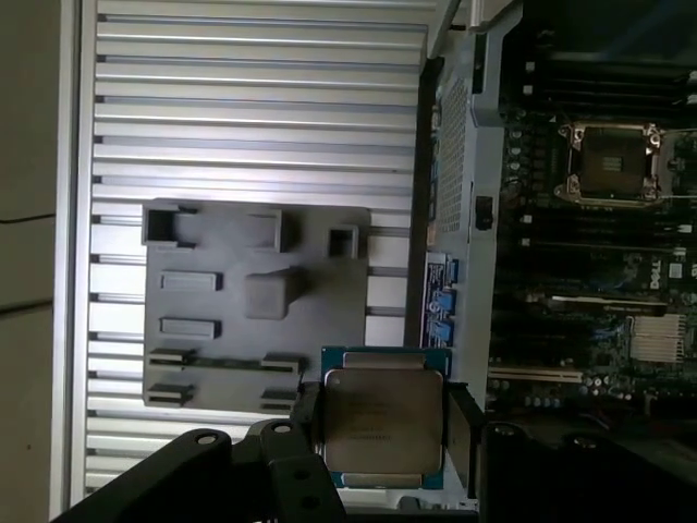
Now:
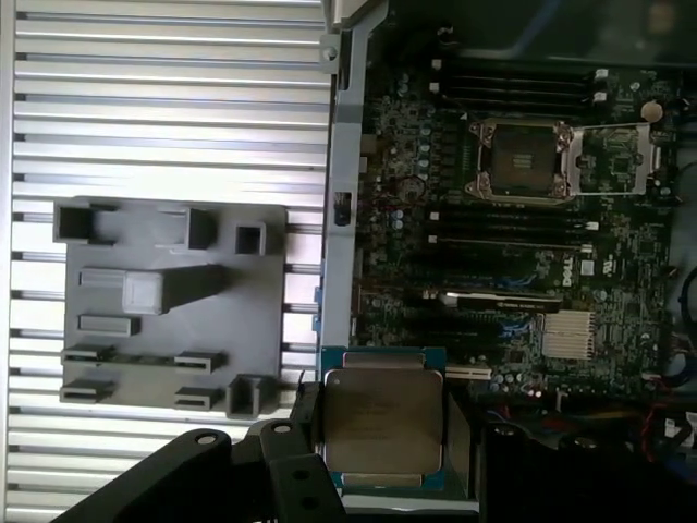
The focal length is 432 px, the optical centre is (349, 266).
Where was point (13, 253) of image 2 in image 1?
[91, 255]
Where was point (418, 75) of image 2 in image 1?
[508, 78]
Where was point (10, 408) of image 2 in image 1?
[87, 411]
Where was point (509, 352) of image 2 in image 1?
[596, 355]
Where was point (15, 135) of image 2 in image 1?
[94, 137]
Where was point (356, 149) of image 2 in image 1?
[499, 154]
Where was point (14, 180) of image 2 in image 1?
[93, 182]
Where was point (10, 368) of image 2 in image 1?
[88, 371]
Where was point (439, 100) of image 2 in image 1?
[530, 103]
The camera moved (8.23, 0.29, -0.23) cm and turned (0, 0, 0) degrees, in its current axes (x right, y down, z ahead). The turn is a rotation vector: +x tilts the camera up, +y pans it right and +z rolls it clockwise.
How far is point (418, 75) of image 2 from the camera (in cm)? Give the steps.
Match in image 1: (508, 78)
Lens distortion: small
Corrected for the turn = (508, 78) rotated by (0, 0, 0) degrees = (508, 78)
Disparity in x = 508 - 418 = 90 px
Pixels from centre = 508 - 349 = 159 px
Depth = (focal length * move right - pixels from centre * move ahead) / disparity = (432 * 8.23 - 159 * (-0.23)) / 90 = (3555.36 - (-36.57)) / 90 = 3591.93 / 90 = 39.9 cm
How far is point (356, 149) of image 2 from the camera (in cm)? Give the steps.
Match in image 1: (499, 154)
Lens distortion: small
Corrected for the turn = (499, 154) rotated by (0, 0, 0) degrees = (499, 154)
Disparity in x = 499 - 356 = 143 px
Pixels from centre = 499 - 349 = 150 px
Depth = (focal length * move right - pixels from centre * move ahead) / disparity = (432 * 8.23 - 150 * (-0.23)) / 143 = (3555.36 - (-34.5)) / 143 = 3589.86 / 143 = 25.1 cm
